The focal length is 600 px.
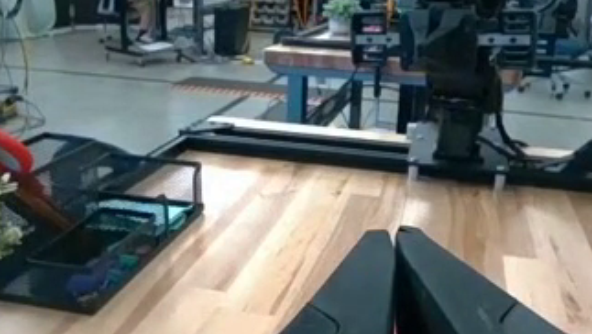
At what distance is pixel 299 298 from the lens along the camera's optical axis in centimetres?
47.3

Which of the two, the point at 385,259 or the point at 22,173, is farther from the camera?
the point at 22,173

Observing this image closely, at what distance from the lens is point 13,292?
0.465 meters

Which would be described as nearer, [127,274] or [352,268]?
[352,268]

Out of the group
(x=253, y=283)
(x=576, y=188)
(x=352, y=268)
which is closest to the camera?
(x=352, y=268)

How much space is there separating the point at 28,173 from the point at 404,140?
0.573 m

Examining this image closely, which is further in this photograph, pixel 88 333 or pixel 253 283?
pixel 253 283

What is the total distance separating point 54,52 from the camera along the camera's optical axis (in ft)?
17.742

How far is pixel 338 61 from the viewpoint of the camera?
1761 millimetres

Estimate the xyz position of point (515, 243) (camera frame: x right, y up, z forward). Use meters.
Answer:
(0.216, -0.075, 0.566)

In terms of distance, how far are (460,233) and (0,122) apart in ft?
12.139

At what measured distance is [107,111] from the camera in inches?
157.39

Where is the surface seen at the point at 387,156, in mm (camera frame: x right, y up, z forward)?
(121, 13, 766)

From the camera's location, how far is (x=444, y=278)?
0.270 ft

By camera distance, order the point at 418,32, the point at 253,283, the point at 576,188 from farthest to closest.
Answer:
the point at 576,188, the point at 418,32, the point at 253,283

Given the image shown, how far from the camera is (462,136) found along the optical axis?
72.5 cm

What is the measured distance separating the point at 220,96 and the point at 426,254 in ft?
14.585

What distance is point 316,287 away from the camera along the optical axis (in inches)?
19.24

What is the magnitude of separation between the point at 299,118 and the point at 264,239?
1352 millimetres

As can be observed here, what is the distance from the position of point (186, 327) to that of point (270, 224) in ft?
0.605

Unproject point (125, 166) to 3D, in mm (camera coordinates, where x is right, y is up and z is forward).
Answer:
(-170, 1, 617)

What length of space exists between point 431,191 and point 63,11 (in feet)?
17.301

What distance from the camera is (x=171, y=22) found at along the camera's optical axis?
5.705 m
